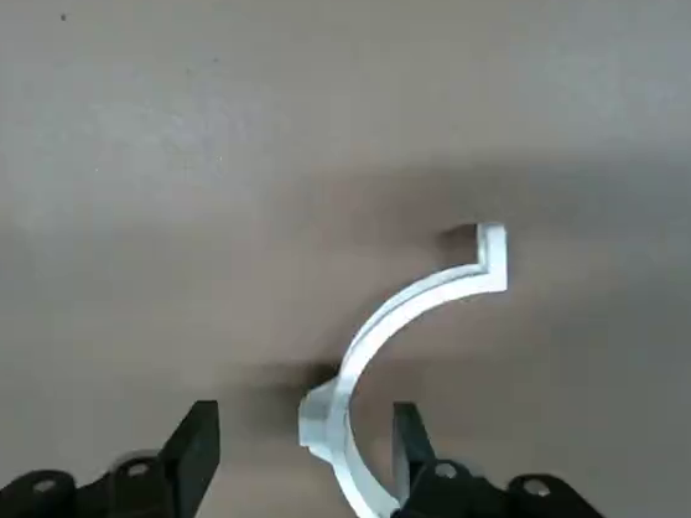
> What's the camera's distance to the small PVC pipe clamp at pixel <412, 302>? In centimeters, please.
About 16.8 centimeters.
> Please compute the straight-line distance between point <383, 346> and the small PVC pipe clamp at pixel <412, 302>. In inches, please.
Close to 1.0 inches.
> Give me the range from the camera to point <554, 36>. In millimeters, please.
Maybe 162 millimeters.
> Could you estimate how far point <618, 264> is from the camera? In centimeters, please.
17.5 centimeters or so.
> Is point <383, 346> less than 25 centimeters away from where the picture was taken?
yes
